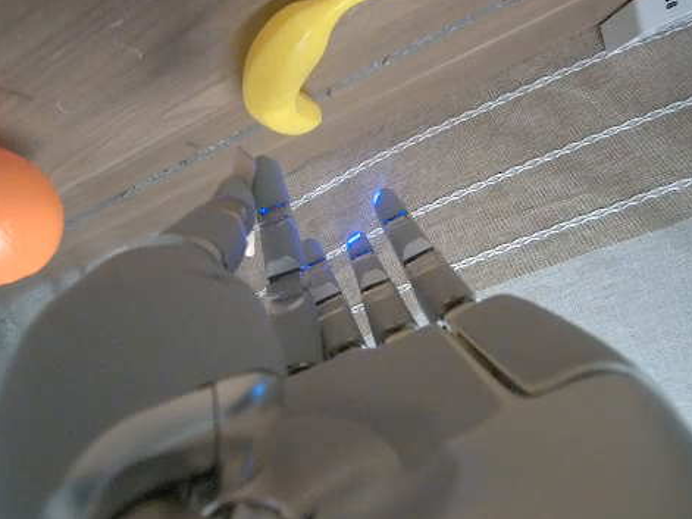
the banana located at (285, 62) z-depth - 7.5 inches.
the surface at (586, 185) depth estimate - 20.5 inches.
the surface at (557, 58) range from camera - 20.2 inches.
